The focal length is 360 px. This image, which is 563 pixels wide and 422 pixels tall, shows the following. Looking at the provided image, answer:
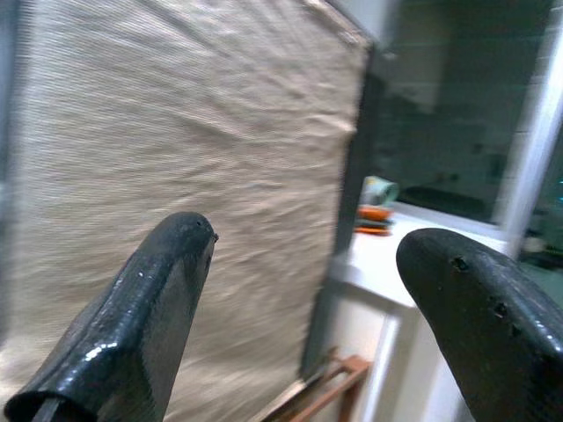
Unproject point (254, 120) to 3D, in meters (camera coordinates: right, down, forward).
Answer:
(-0.021, -0.074, 0.295)

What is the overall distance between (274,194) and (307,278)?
0.127 m

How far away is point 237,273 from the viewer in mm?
315

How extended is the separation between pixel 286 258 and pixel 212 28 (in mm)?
223

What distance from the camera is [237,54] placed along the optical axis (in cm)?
26.8

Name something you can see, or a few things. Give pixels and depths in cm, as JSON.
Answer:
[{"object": "beige cloth", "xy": [176, 159], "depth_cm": 25.0}]

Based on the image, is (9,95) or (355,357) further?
(355,357)

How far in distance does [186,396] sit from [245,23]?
0.312m

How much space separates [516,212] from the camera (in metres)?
0.903

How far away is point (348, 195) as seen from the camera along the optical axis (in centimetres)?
45.6

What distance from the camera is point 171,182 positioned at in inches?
9.88

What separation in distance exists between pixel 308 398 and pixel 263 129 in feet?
1.274

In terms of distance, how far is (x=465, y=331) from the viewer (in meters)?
0.074

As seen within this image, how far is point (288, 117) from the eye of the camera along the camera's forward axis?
1.066 feet

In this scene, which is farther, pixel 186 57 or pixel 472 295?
pixel 186 57

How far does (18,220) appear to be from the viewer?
0.205m

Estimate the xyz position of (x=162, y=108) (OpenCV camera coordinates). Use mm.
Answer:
(-79, -67, 236)

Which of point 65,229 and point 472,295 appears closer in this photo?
point 472,295
